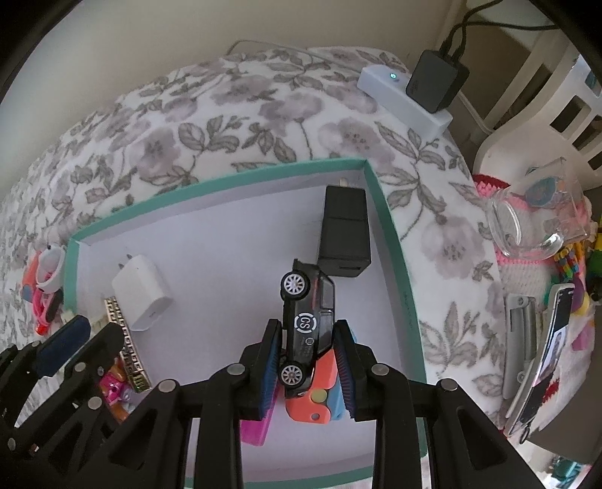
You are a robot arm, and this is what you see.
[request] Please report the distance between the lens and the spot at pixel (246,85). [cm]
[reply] Somewhere near 21.7 centimetres.
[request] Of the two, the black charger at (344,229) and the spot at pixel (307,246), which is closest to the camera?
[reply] Should be the black charger at (344,229).
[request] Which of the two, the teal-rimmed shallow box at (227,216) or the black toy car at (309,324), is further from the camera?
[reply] The teal-rimmed shallow box is the farther one.
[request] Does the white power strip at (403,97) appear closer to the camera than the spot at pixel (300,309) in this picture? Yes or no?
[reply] No
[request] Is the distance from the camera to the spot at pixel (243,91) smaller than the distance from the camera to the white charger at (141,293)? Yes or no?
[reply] No
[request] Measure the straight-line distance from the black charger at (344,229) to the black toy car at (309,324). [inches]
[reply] 2.4 inches or so.
